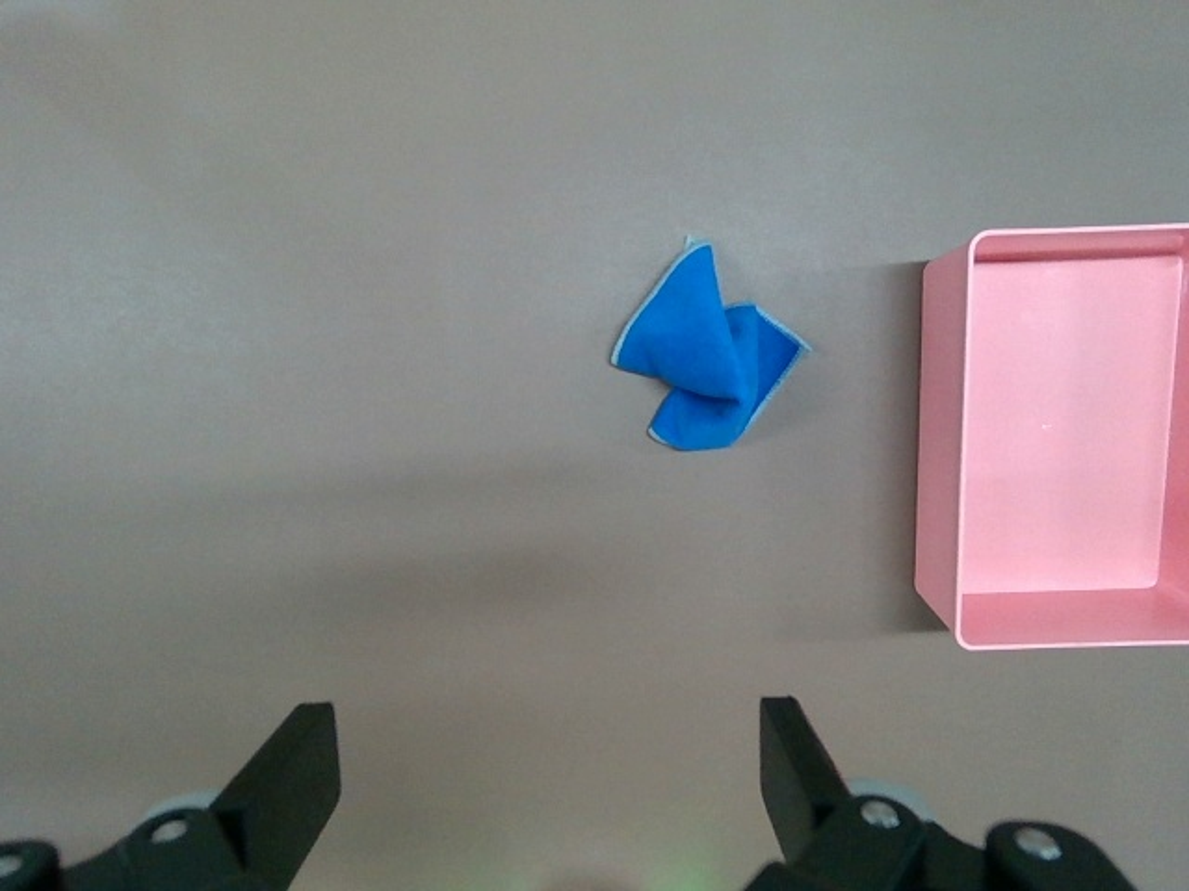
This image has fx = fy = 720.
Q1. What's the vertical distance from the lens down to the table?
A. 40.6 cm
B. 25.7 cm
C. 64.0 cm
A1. C

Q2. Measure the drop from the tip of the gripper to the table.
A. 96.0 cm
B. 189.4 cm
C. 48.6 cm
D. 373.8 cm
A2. C

